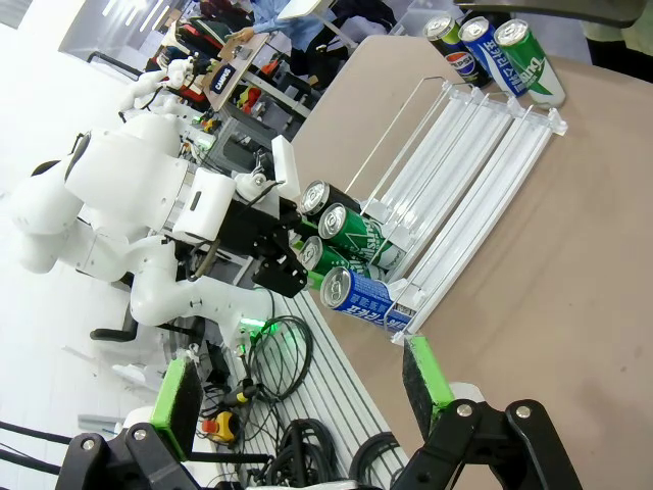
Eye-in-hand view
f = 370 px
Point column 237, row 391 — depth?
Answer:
95.3 cm.
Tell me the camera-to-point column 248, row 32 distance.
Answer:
219.3 cm.
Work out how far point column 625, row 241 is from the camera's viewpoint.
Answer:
31.2 cm.
